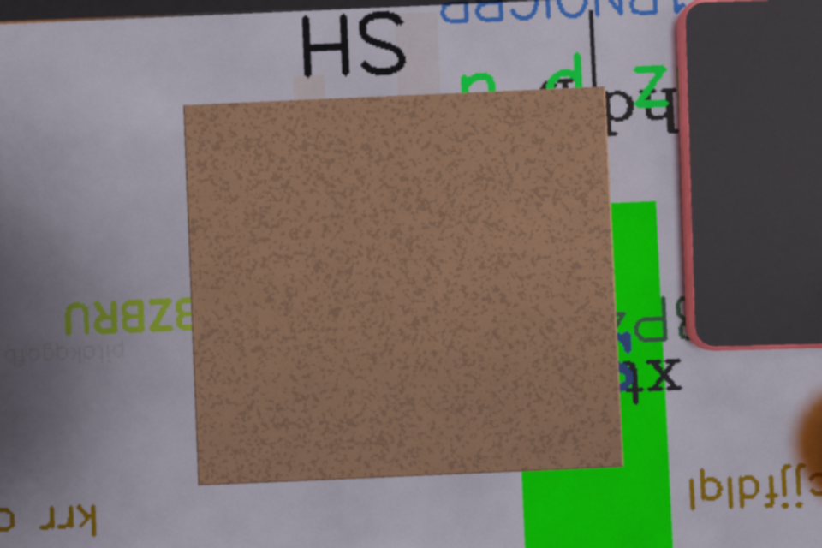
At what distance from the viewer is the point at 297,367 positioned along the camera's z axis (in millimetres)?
372

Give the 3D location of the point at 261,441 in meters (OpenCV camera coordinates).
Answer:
(-0.058, 0.065, 0.372)

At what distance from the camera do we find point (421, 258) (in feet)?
1.224

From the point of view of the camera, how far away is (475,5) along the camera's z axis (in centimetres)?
42.6

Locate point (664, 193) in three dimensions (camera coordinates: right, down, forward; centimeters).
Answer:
(11.2, -3.6, 42.4)

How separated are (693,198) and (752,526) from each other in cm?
14.6

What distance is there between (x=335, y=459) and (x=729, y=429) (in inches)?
6.98

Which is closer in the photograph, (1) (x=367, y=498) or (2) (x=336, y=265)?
(2) (x=336, y=265)

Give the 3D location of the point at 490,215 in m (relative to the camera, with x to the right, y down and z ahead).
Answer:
(0.031, -0.023, 0.373)

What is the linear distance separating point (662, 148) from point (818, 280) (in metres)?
0.088

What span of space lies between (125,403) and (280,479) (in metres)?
0.094

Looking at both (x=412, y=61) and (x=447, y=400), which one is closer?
(x=447, y=400)

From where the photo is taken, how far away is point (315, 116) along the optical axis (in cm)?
37.4

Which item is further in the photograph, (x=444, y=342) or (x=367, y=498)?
(x=367, y=498)

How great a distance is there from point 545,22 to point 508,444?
0.615 ft

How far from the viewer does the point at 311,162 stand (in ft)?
1.227

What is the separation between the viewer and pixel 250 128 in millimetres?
374

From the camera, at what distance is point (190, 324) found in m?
0.423

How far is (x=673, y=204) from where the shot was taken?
42.4 centimetres

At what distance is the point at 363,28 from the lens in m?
0.426

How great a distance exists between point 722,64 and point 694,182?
0.174ft
